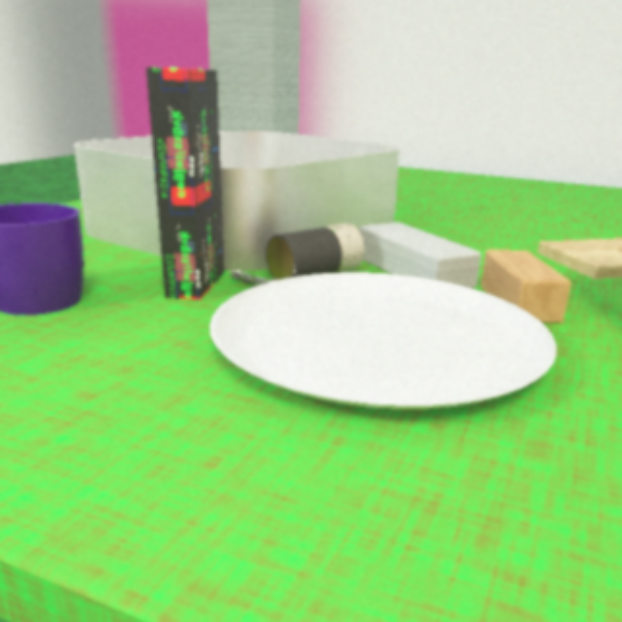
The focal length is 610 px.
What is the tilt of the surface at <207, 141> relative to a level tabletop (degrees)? 90
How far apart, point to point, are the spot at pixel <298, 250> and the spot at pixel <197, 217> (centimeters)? 7
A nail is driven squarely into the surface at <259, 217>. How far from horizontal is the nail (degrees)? 0
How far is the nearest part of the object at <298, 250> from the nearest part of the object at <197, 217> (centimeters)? 3
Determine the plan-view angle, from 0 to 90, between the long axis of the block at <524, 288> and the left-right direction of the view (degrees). 87
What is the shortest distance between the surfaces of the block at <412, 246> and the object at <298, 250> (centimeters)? 2
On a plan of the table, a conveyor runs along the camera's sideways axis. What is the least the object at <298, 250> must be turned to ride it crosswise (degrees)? 50
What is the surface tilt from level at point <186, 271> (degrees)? 90
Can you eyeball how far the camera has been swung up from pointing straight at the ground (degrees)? 70
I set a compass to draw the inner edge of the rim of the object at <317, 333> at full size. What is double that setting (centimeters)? 17
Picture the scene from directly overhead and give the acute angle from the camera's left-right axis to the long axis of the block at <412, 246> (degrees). 62
